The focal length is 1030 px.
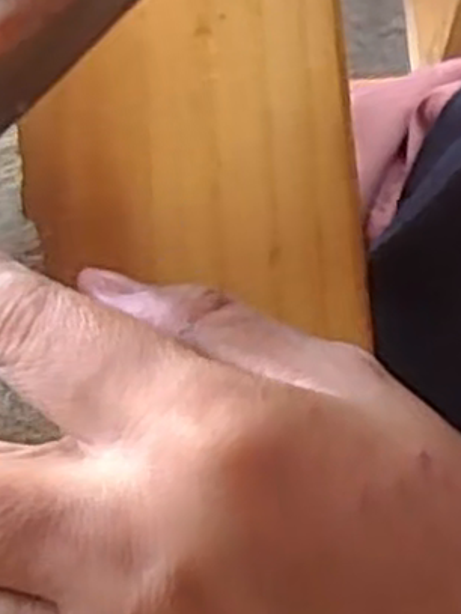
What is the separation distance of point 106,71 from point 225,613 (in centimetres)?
13.9

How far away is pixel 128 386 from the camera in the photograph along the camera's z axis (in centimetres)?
16.2

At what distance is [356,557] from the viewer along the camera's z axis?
158 mm

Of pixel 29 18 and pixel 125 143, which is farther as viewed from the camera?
pixel 125 143

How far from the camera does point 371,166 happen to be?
367 millimetres

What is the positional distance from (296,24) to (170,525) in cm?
14.2

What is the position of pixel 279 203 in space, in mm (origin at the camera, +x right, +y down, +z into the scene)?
(11, -23, 240)

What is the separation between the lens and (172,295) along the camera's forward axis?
7.87 inches

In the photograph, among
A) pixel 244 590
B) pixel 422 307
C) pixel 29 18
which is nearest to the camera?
pixel 244 590

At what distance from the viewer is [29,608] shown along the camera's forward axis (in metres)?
0.155

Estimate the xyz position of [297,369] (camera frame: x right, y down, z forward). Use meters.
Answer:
(0.012, 0.012, 0.190)

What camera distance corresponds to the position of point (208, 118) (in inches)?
9.66

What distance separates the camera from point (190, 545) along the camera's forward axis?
153mm

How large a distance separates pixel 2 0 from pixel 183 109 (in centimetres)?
6.2

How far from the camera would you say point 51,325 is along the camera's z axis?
170mm

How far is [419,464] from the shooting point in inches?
6.64

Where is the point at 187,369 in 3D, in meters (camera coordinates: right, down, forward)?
(-0.007, 0.010, 0.163)

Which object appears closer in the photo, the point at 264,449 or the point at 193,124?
the point at 264,449

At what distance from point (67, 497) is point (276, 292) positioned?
0.089 meters

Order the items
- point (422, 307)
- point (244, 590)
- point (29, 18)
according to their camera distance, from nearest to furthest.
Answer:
point (244, 590), point (29, 18), point (422, 307)

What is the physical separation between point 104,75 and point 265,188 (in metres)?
0.046

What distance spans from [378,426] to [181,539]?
39mm
